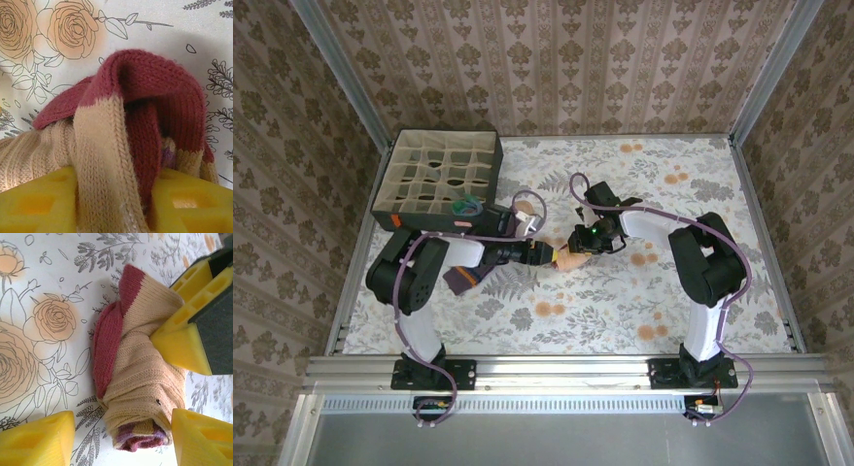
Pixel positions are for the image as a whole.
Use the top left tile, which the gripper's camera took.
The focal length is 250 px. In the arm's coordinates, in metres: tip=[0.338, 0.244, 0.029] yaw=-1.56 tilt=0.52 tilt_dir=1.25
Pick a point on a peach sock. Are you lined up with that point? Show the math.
Peach sock: pixel (114, 120)
Where the gripper would land: (135, 148)
Offset right in the image ≈ 0.012 m, ignoring height (the point only appears left of the landing spot because of the viewpoint)
Offset up in the image ≈ 0.034 m
Image right, in the arm's axes = (cos(yaw), sin(yaw)) = (cos(-1.56), sin(-1.56)) = (0.011, -1.000)
Image up, in the arm's axes = (-sin(yaw), cos(yaw)) = (1.000, 0.011)
Move = offset right × image right + offset up × image up = 0.012 × (0.011, -1.000) + 0.034 × (1.000, 0.011) = (0.034, -0.012) m
Target = tip + move = (0.338, 0.244) + (0.034, -0.012) = (0.372, 0.232) m
Length of the move = √(0.034² + (-0.012)²) = 0.036 m
Lined up (within 0.02 m)? 0.036 ≥ 0.02, so no
